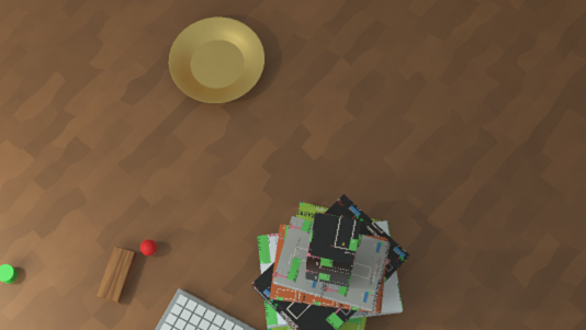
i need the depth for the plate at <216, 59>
162 cm

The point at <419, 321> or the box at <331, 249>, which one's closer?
the box at <331, 249>

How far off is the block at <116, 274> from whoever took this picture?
145 cm

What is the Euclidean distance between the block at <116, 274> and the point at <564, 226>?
82 cm

